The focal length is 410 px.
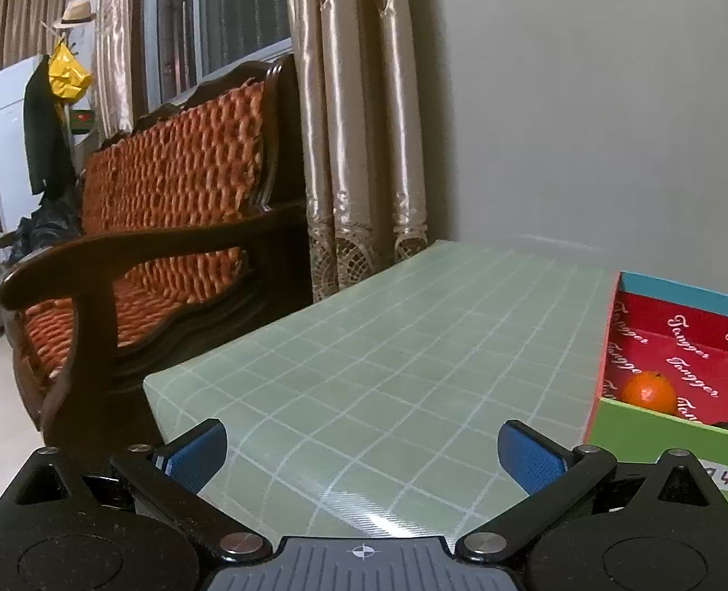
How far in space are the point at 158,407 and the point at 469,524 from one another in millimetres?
265

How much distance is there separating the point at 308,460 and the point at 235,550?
0.185 meters

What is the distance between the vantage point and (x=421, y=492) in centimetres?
20.2

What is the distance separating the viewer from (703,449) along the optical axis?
0.472ft

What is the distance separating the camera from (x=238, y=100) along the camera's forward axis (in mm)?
825

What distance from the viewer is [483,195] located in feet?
2.306

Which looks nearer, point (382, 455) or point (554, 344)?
point (382, 455)

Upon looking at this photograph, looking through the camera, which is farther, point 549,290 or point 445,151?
point 445,151

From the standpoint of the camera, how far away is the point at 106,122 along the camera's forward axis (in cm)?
157.9

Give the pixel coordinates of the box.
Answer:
(702,451)

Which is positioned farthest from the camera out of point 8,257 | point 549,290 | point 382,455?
point 8,257

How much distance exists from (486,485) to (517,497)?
0.75 inches

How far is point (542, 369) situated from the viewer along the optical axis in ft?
1.020

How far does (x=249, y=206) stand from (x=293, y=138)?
161mm

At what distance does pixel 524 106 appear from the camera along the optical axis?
604 mm

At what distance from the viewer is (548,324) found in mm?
385

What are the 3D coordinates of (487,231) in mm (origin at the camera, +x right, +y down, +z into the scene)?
(219, -115, 719)

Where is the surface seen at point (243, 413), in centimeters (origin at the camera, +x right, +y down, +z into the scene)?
(-8.6, 8.3, 27.8)
